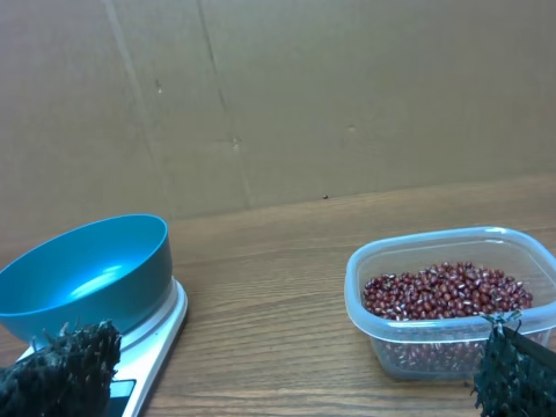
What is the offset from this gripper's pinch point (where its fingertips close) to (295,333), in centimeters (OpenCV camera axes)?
(1.1, 8.6, 26.8)

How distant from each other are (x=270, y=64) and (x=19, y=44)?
1.296ft

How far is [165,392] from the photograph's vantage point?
1.102 ft

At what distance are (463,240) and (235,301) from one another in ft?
0.822

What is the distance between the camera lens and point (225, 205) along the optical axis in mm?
671

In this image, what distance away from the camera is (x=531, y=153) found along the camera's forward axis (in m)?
0.549

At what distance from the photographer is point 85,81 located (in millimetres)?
617

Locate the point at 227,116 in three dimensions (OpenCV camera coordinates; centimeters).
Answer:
(-7.9, -14.6, 60.4)

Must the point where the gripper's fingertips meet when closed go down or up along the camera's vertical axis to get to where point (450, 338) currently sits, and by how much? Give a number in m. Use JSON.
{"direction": "down", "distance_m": 0.050}

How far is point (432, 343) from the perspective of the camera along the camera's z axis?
24.1 centimetres

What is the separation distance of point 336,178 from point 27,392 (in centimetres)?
57.3

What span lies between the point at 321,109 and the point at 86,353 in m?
0.535

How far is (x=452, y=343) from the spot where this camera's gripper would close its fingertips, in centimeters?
19.3

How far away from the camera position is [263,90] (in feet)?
1.898

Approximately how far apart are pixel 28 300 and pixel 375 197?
46.8cm

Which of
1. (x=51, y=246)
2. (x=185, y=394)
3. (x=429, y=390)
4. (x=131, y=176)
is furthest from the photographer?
(x=131, y=176)

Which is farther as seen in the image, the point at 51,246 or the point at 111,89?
the point at 111,89

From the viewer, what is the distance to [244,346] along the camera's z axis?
0.363m

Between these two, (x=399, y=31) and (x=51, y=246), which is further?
(x=399, y=31)

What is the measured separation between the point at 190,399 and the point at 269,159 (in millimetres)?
389

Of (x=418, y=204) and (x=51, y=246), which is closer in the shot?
(x=51, y=246)

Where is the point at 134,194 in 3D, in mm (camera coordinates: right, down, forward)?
(-254, -26, 689)

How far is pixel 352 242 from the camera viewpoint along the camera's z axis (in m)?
0.489

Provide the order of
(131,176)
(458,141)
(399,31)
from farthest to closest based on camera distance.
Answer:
(131,176)
(458,141)
(399,31)

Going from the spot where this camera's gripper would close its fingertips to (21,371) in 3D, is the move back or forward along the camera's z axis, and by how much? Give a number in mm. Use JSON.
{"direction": "back", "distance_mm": 25}

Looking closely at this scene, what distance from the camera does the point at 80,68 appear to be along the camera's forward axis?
1.997ft

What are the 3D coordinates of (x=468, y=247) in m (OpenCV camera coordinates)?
(0.170, 0.035, 0.323)
